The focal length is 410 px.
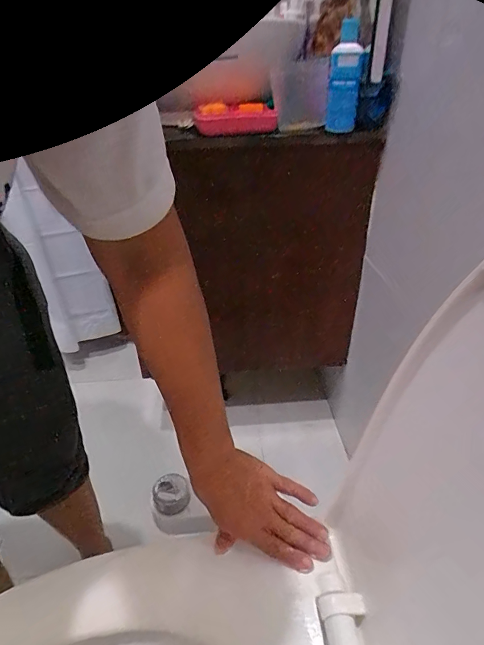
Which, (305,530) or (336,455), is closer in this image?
(305,530)

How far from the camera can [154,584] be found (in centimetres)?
41.7

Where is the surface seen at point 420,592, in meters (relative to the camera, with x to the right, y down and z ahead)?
(0.172, 0.261, 0.395)

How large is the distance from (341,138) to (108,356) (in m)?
0.882

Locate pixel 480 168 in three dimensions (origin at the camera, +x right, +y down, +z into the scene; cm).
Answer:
(25.0, -16.1, 42.8)

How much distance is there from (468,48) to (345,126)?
264mm

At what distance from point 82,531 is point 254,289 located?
583mm

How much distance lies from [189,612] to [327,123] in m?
0.762

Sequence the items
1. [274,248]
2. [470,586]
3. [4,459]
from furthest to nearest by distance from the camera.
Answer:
[274,248] → [4,459] → [470,586]

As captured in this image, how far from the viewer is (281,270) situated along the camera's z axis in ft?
2.898

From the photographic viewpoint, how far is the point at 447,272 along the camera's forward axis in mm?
567

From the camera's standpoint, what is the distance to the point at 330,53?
72.0 centimetres

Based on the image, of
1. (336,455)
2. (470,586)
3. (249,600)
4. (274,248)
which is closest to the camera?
(470,586)

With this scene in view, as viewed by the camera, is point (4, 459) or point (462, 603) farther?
point (4, 459)

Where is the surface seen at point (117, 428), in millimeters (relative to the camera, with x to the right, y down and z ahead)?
(-362, 309, 1193)

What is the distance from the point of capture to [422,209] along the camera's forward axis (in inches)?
24.17

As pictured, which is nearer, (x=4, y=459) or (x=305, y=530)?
(x=305, y=530)

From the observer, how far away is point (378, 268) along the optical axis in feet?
2.826

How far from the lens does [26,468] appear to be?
23.38 inches

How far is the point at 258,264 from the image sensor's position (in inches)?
35.86

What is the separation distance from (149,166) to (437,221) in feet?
1.442

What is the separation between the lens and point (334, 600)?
374mm

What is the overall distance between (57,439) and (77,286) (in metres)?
0.760
